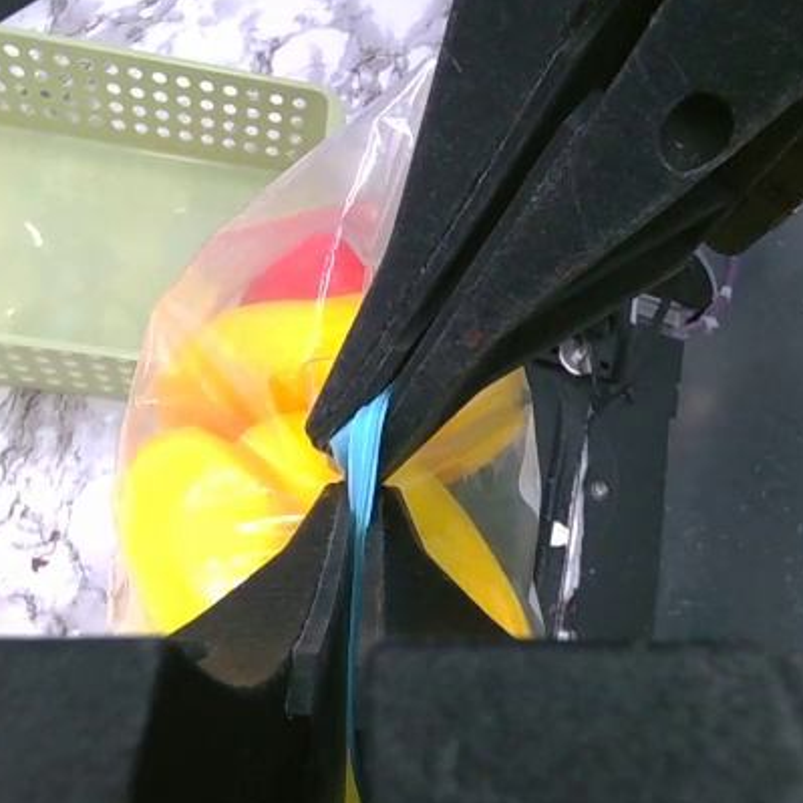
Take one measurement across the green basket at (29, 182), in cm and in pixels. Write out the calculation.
Physical span ≈ 21.5 cm
Edge pixels: (2, 382), (67, 38)
Apparent span = sqrt((67 - 2)^2 + (382 - 38)^2) = 350 px
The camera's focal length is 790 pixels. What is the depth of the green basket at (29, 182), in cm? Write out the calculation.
Distance from the camera = focal length * physical span / apparent span = 790 * 21.5 / 350 = 48.5 cm
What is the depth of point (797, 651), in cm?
51.4
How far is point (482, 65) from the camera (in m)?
0.101
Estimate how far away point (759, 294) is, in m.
0.625
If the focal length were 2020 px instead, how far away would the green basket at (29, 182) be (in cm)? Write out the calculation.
Distance from the camera = focal length * physical span / apparent span = 2020 * 21.5 / 350 = 124.1 cm
